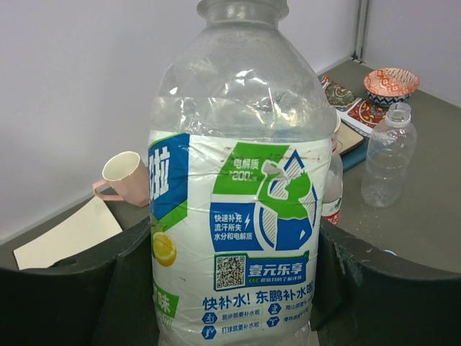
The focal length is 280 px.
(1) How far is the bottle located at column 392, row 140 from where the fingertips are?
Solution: approx. 350 millimeters
